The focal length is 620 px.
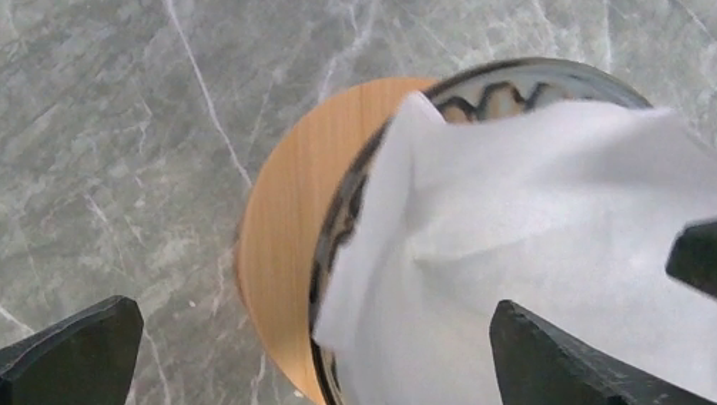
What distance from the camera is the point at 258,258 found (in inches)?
7.41

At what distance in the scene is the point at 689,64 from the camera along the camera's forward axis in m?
0.451

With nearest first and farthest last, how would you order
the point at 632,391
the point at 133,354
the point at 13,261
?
1. the point at 632,391
2. the point at 133,354
3. the point at 13,261

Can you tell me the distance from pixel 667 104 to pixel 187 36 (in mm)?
328

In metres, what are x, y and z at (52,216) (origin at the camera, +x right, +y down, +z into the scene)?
(-0.150, 0.007, 0.296)

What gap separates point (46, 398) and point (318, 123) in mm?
123

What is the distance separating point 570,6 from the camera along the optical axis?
0.420 meters

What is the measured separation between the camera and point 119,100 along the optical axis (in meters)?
0.313

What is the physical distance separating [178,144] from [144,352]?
108mm

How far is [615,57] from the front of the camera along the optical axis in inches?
16.86

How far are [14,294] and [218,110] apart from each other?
0.448ft

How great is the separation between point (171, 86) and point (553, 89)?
22.5 centimetres

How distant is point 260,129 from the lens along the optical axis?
0.337 m

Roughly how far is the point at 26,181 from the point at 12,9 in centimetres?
8.6

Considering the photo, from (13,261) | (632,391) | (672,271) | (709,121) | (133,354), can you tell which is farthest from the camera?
(709,121)

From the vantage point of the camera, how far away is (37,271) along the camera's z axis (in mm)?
291

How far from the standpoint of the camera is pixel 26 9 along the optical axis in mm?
304

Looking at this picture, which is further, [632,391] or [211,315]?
[211,315]

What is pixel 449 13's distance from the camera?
387 millimetres

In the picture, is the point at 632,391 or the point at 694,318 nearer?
the point at 632,391

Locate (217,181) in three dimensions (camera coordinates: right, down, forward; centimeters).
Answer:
(-7.5, -1.1, 32.6)

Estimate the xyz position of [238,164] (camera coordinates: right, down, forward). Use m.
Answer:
(-0.064, -0.020, 0.331)
